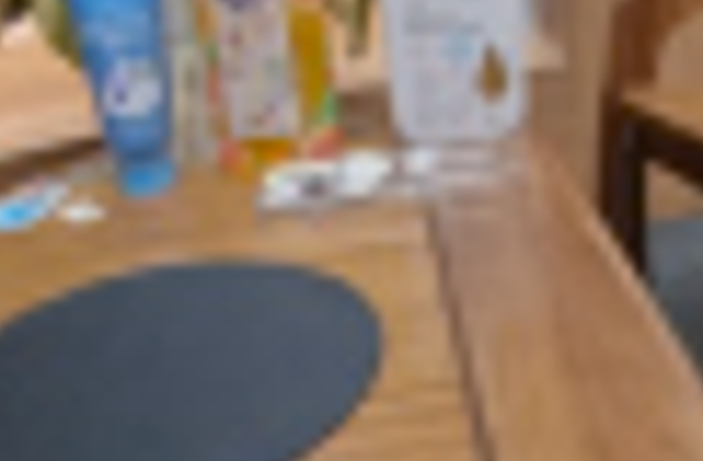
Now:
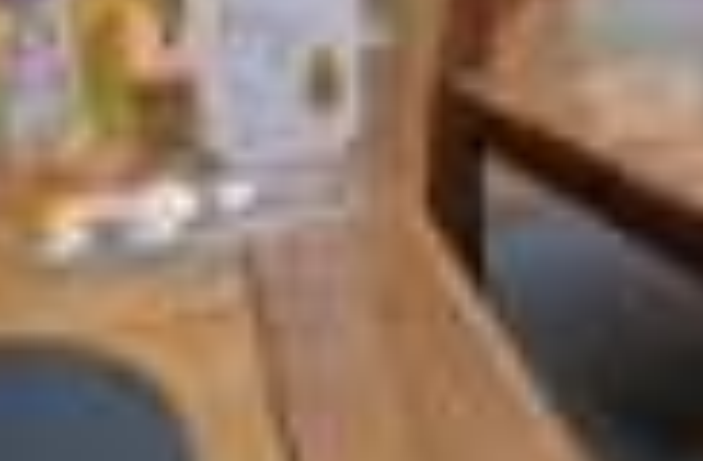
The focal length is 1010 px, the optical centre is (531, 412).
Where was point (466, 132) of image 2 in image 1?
[634, 143]
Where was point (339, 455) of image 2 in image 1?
[493, 334]
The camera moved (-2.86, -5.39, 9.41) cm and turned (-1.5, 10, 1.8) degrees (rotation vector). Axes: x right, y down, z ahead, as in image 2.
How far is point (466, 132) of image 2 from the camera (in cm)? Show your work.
Match in image 1: (634, 143)
Lens distortion: too large to triangulate
Depth ≈ 118.3 cm
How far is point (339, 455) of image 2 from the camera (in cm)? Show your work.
Match in image 1: (493, 334)
Lens distortion: small
Without the rotation = (493, 334) rotated by (1.5, -10, -1.8) degrees = (310, 309)
Shift in y = 309 − 455 = -146 px
Pixels from centre = 309 − 412 = -103 px
Depth = (focal length × move down − pixels from centre × move ahead) / shift = (1010 × (-5.39) − (-103) × 9.41) / (-146) = (-5443.9 − (-969.23)) / (-146) = -4474.67 / (-146) = 30.6 cm
